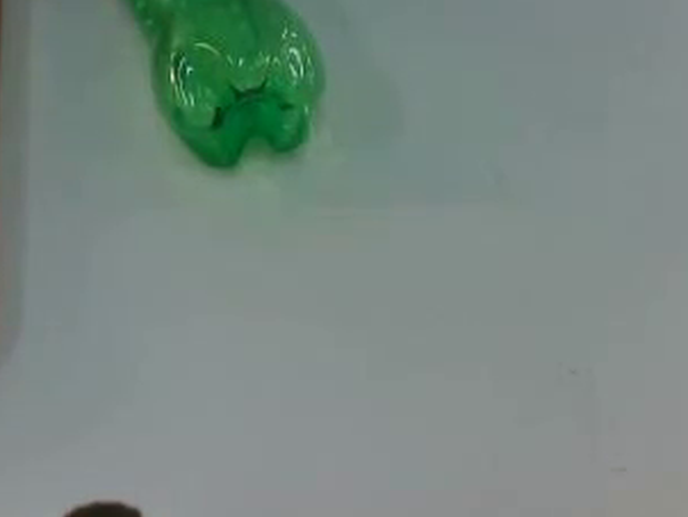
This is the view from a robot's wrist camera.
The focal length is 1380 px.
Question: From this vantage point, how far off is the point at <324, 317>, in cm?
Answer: 47.3

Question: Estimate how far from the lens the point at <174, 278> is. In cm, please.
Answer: 48.2

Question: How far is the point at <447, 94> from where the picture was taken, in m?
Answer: 0.541

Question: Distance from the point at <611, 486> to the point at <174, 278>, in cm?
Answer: 15.9

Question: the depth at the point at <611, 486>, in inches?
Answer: 17.2

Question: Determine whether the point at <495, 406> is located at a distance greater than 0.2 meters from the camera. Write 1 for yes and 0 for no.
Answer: 1

